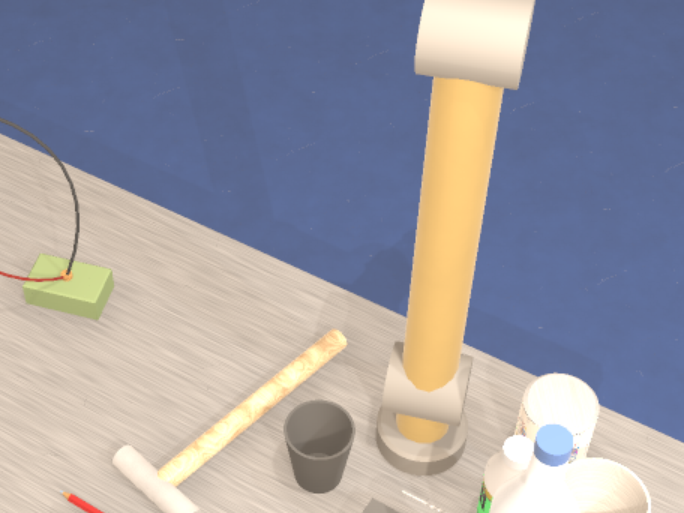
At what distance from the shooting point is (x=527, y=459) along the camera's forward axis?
1.292 meters

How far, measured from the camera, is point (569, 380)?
139.0 cm

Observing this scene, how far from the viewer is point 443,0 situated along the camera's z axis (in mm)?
1032

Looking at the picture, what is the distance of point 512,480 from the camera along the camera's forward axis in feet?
3.909

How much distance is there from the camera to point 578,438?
136.2cm

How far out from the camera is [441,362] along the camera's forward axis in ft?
4.334

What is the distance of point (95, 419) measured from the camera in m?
1.471

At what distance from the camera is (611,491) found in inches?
53.26

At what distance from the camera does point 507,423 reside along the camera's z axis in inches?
58.48
